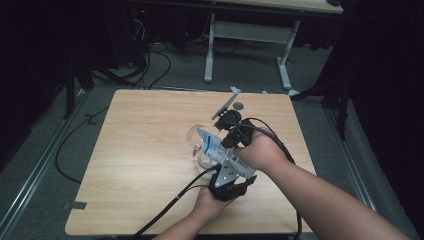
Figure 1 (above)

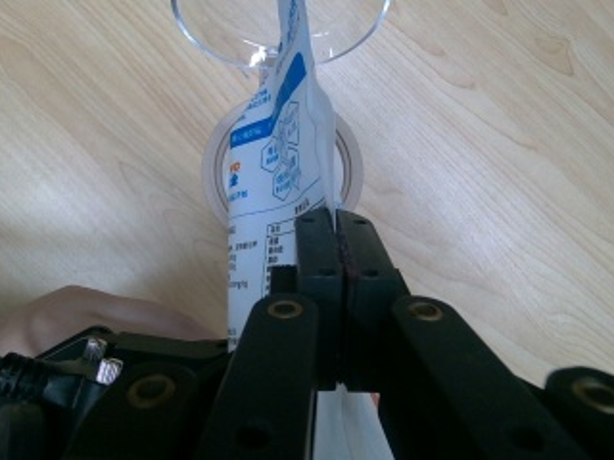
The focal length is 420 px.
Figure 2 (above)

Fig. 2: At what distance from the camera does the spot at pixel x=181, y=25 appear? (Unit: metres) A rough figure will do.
0.29
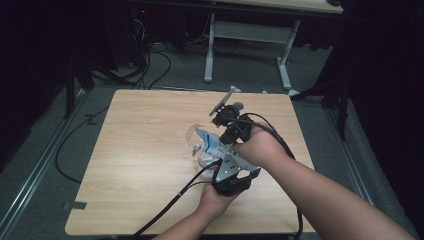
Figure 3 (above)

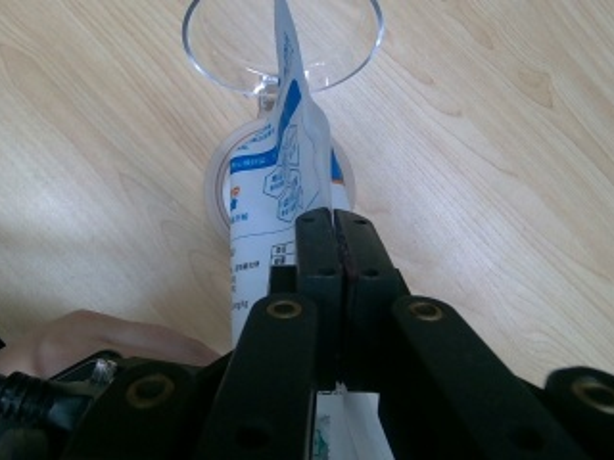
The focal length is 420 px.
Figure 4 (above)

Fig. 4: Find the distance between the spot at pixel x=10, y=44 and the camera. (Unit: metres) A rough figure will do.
0.29
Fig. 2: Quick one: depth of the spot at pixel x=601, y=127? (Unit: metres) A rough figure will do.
0.32
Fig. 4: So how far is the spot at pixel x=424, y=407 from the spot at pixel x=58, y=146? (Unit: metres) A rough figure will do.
0.32
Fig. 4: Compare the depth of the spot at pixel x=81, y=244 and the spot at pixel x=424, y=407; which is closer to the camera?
spot at pixel x=424, y=407
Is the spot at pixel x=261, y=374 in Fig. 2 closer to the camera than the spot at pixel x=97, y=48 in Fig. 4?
yes
